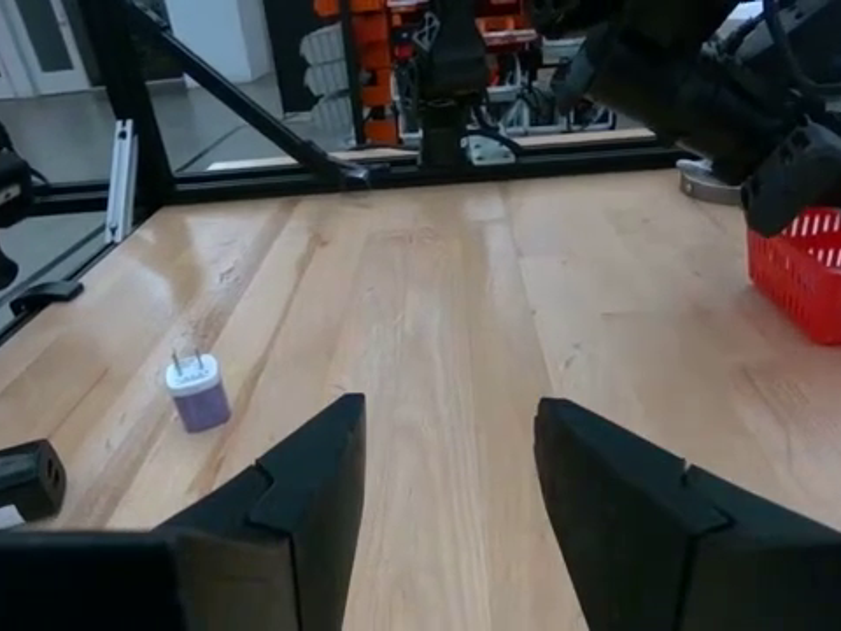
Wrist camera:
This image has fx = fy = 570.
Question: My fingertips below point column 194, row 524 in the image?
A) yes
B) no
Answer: B) no

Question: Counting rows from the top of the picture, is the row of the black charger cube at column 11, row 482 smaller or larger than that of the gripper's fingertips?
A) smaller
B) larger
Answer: B) larger

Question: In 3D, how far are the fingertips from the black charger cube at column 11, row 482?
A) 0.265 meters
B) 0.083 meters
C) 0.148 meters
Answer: A) 0.265 meters

